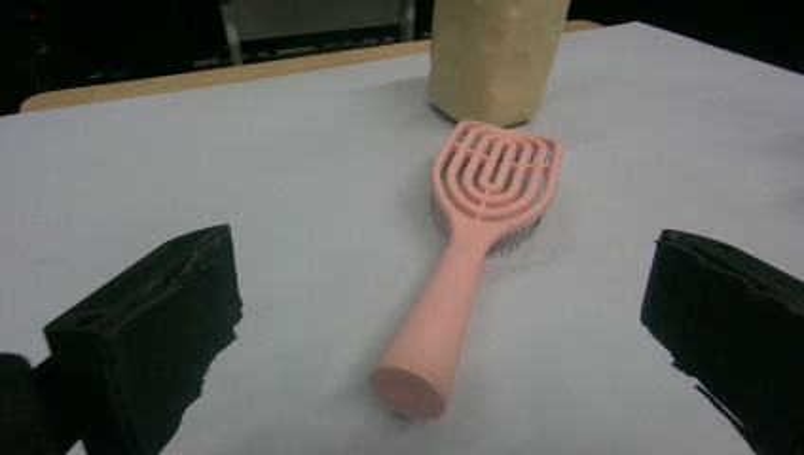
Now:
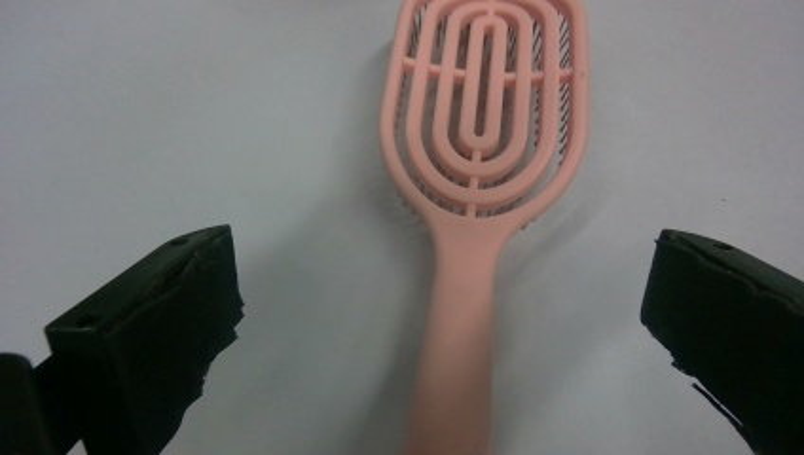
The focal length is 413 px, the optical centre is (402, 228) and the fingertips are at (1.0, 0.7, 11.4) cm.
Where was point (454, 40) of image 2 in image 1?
[484, 144]
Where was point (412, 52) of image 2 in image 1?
[460, 140]
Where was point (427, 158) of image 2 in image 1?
[458, 187]
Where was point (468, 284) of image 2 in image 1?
[469, 248]
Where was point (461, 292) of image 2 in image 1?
[464, 251]
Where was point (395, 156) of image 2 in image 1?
[439, 183]
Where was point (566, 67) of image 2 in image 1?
[546, 163]
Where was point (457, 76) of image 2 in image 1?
[483, 158]
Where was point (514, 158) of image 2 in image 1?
[510, 196]
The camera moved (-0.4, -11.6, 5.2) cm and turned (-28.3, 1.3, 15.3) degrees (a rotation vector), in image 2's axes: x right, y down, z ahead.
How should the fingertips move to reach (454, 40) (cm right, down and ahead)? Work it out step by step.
Same point in image 1: (484, 144)
Lens distortion: small
Without the rotation = (484, 144) rotated by (28.3, -1.3, -15.3) degrees = (431, -138)
Shift in y = -138 - 40 = -178 px
Pixels from centre = -138 - 228 = -366 px
Depth = (focal length * move down - pixels from centre * move ahead) / shift = (413 * (-11.6) - (-366) * 5.2) / (-178) = (-4790.8 - (-1903.2)) / (-178) = -2887.6 / (-178) = 16.2 cm
Right of the camera = (x - centre x) * depth / focal length = (454 - 402) * 16.2 / 413 = 2.0 cm
Down from the camera = (y - centre y) * depth / focal length = (40 - 228) * 16.2 / 413 = -7.4 cm
From the fingertips = (right, down, depth) - fingertips = (2.0, -7.4, 16.2) - (1.0, 0.7, 11.4) = (1.0, -8.1, 4.8) cm
Between the fingers? no
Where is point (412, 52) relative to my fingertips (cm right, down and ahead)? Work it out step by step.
Same point in image 1: (460, 140)
Lens distortion: small
Without the rotation = (460, 140) rotated by (28.3, -1.3, -15.3) degrees = (400, -136)
Shift in y = -136 - 52 = -188 px
Pixels from centre = -136 - 228 = -364 px
Depth = (focal length * move down - pixels from centre * move ahead) / shift = (413 * (-11.6) - (-364) * 5.2) / (-188) = (-4790.8 - (-1892.8)) / (-188) = -2898 / (-188) = 15.4 cm
Right of the camera = (x - centre x) * depth / focal length = (412 - 402) * 15.4 / 413 = 0.4 cm
Down from the camera = (y - centre y) * depth / focal length = (52 - 228) * 15.4 / 413 = -6.6 cm
From the fingertips = (right, down, depth) - fingertips = (0.4, -6.6, 15.4) - (1.0, 0.7, 11.4) = (-0.6, -7.3, 4.0) cm
Between the fingers? no
